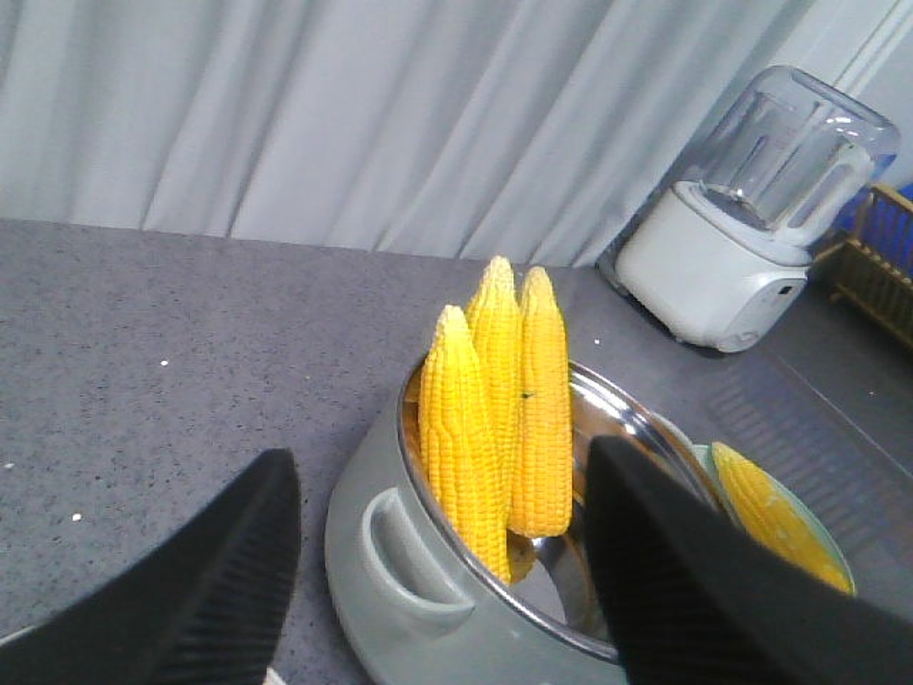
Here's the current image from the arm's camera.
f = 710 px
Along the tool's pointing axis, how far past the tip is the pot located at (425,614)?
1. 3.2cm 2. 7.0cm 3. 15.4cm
3
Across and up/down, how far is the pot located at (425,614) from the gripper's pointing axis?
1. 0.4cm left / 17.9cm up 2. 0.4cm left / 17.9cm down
2
